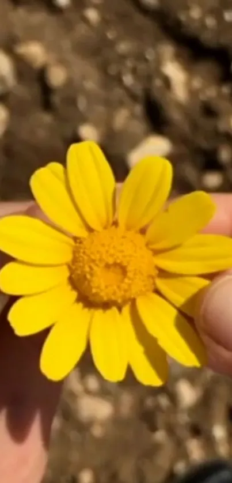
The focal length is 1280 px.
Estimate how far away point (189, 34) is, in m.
0.318
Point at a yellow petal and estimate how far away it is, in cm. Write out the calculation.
Pixel: (91, 184)
Edge pixels: (80, 142), (102, 227)
Span in pixels = √((102 - 80)² + (227 - 142)²) = 88 px
Real span ≈ 1.5 cm
Distance from the camera = focal length × real span / span in pixels = 1280 × 1.5 / 88 = 21.8 cm
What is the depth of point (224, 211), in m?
0.259
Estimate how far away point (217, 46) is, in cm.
31.9
